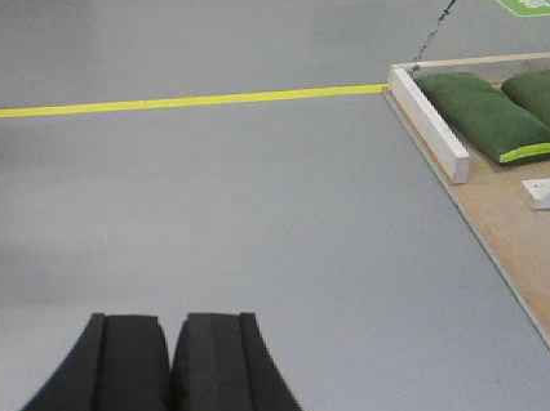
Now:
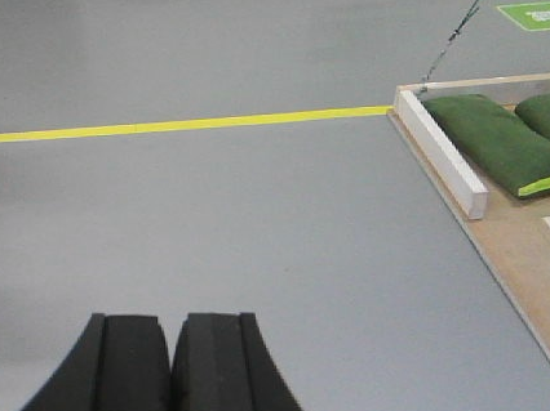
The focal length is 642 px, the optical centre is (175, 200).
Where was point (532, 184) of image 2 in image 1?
[513, 152]
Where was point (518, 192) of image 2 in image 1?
[499, 159]
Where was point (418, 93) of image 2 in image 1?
[411, 71]
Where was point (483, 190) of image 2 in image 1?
[466, 155]
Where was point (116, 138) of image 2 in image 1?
[127, 113]
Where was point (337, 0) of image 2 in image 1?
out of view
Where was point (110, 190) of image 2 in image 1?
[121, 158]
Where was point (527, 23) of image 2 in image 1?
[518, 10]
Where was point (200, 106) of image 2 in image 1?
[206, 84]
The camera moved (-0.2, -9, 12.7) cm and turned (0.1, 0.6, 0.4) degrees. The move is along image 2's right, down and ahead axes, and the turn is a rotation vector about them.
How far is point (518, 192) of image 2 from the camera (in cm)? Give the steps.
Match in image 1: (499, 159)
Lens distortion: small
Without the rotation = (499, 159) rotated by (-0.1, -0.6, -0.4) degrees = (490, 158)
Shift in y = 158 - 192 = -34 px
Pixels from centre = 158 - 200 = -42 px
Depth = (focal length * move down - pixels from centre * move ahead) / shift = (642 * (-9) - (-42) * 12.7) / (-34) = (-5778 - (-533.4)) / (-34) = -5244.6 / (-34) = 154.3 cm
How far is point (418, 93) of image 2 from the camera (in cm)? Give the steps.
Match in image 1: (411, 71)
Lens distortion: small
Without the rotation = (411, 71) rotated by (-0.1, -0.6, -0.4) degrees = (402, 71)
Shift in y = 71 - 93 = -22 px
Pixels from centre = 71 - 200 = -129 px
Depth = (focal length * move down - pixels from centre * move ahead) / shift = (642 * (-9) - (-129) * 12.7) / (-22) = (-5778 - (-1638.3)) / (-22) = -4139.7 / (-22) = 188.2 cm
